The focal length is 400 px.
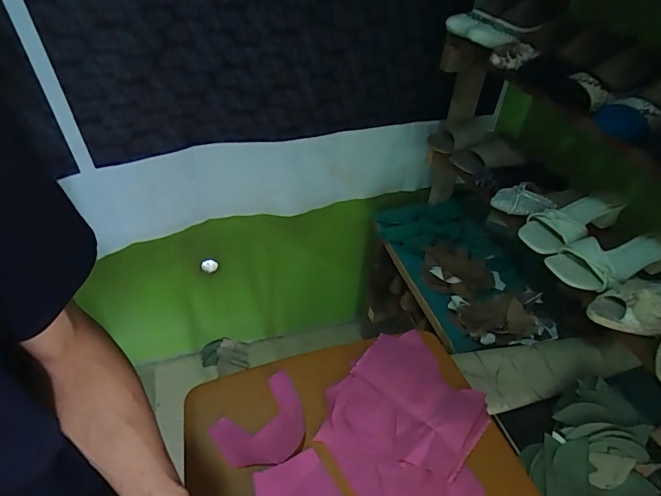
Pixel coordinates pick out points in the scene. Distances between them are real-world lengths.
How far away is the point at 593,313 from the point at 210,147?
0.89m

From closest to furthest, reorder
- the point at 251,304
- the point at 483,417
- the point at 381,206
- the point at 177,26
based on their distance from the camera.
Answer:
the point at 483,417
the point at 177,26
the point at 381,206
the point at 251,304

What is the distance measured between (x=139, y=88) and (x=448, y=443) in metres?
0.92

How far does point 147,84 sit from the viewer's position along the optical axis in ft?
2.89

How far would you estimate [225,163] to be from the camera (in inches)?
41.72

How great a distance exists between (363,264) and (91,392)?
1062 millimetres

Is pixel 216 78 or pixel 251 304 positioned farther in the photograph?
pixel 251 304

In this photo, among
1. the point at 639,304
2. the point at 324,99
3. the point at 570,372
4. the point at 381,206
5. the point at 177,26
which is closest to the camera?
the point at 639,304

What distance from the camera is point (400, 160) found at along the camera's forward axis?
1139 millimetres

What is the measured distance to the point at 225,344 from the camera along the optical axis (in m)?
1.57

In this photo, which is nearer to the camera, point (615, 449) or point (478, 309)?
point (615, 449)

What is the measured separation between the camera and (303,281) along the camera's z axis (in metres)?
1.46

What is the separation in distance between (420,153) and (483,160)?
18.3 cm

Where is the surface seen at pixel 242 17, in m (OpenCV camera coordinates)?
(-0.191, -0.503, 0.882)

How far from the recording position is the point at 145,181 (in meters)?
1.01

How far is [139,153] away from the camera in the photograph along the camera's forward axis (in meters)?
0.97

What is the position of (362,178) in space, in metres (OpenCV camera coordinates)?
(0.097, -0.207, 1.207)

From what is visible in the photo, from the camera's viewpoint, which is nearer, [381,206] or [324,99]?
[324,99]

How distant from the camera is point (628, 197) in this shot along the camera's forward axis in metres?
0.87

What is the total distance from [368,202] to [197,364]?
0.89 meters

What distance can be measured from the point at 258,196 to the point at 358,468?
2.517 ft

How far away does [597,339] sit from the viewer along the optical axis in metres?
0.82

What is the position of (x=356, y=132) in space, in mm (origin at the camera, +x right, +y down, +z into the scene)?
(68, -308, 1070)
